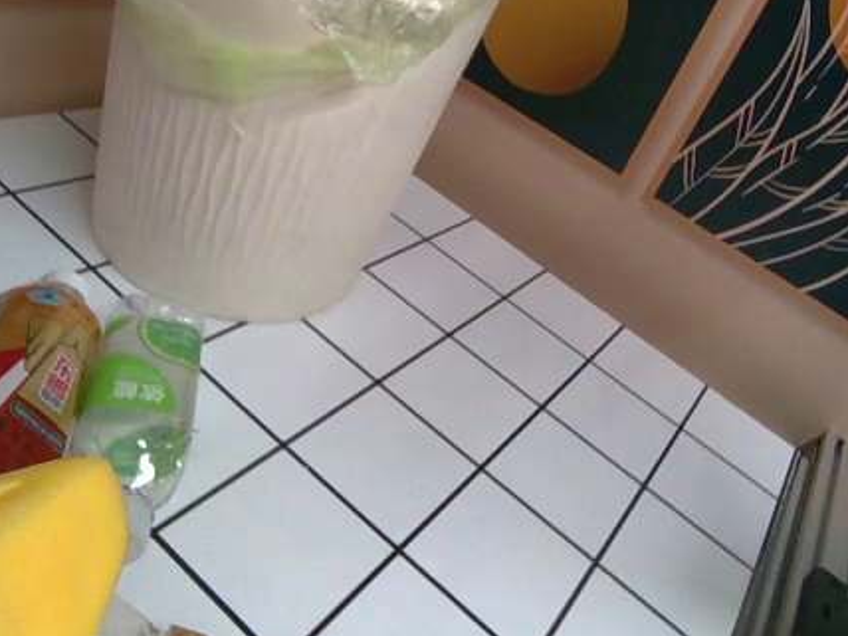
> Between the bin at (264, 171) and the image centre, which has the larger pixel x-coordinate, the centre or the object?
the centre
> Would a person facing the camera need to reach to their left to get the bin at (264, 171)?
no
